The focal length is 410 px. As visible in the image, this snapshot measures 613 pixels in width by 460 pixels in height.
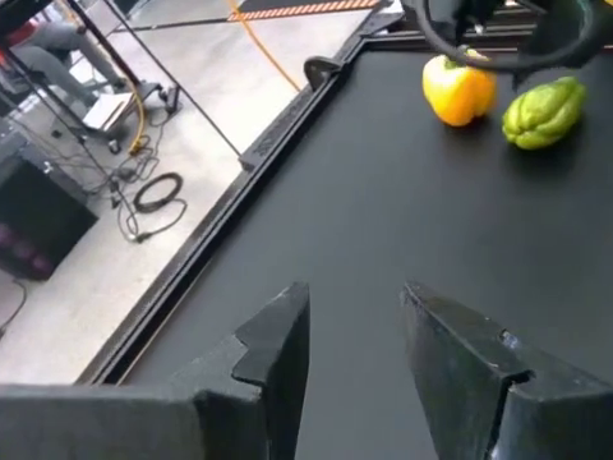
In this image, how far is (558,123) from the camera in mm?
395

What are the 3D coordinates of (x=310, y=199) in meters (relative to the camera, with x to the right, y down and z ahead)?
(0.006, -0.038, 0.533)

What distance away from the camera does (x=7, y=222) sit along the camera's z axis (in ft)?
6.832

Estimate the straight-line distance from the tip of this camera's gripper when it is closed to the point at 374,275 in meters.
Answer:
0.325

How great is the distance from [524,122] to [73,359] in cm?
199.0

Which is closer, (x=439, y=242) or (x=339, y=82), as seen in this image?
(x=439, y=242)

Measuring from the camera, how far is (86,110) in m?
3.049

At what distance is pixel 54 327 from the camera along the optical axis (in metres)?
2.002

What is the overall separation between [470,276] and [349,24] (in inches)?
105.51

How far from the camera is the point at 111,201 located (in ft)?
8.190

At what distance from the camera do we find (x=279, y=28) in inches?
121.22

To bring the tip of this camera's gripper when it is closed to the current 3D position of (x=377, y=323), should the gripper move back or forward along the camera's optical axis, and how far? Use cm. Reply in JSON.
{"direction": "forward", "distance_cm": 28.4}

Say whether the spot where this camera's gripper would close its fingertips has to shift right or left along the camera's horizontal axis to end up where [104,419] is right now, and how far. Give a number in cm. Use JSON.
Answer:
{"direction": "left", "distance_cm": 3.0}

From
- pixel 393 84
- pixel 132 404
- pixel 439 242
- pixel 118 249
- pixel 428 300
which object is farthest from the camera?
pixel 118 249

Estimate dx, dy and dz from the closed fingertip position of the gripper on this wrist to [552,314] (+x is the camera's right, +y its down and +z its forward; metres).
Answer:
(0.191, 0.050, 0.226)

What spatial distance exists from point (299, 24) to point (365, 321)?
9.925 ft

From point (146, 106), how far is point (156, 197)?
106.6 centimetres

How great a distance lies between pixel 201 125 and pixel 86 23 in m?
1.022

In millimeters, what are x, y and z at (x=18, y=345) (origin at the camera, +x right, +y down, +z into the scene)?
(-1406, 565, 2030)

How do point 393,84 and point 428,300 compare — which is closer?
point 428,300

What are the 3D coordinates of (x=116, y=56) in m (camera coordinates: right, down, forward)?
(-1.309, -1.196, 2.883)

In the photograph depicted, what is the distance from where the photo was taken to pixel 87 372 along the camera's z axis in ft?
5.684

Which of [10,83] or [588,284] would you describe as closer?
[588,284]

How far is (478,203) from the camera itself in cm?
43.0

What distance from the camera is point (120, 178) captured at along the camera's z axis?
261.8cm

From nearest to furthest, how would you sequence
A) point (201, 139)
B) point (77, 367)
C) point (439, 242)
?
point (439, 242) < point (77, 367) < point (201, 139)

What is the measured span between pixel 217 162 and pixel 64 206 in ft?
2.863
